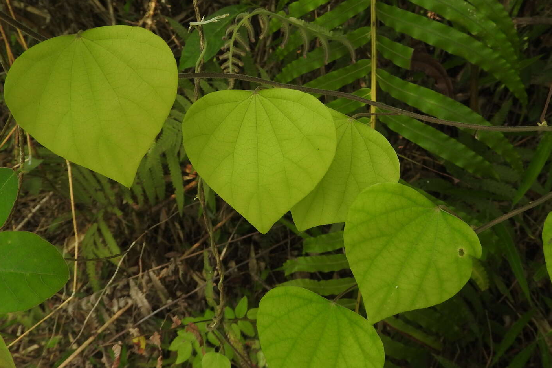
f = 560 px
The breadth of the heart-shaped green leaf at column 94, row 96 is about 9.4 cm.
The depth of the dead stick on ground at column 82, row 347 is 79.6 cm.
